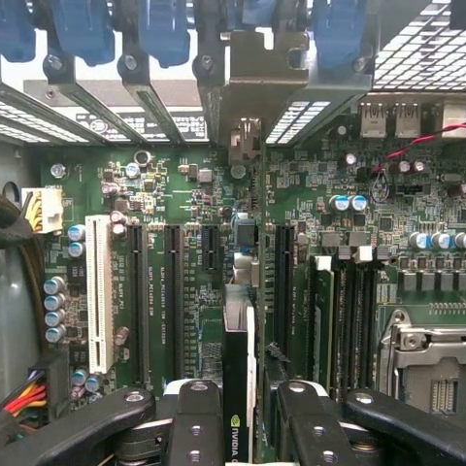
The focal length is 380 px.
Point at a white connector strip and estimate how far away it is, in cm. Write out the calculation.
Pixel: (97, 223)
Opposite edges: (97, 215), (101, 373)
Size in the image = √((101 − 97)² + (373 − 215)²) = 158 px
True size ≈ 8.6 cm
Distance = focal length × true size / size in the image = 380 × 8.6 / 158 = 20.7 cm
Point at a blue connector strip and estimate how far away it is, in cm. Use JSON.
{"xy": [2, 24], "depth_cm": 9.0}
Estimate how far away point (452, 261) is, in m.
0.21
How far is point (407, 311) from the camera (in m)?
0.22
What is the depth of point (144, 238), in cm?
21.2
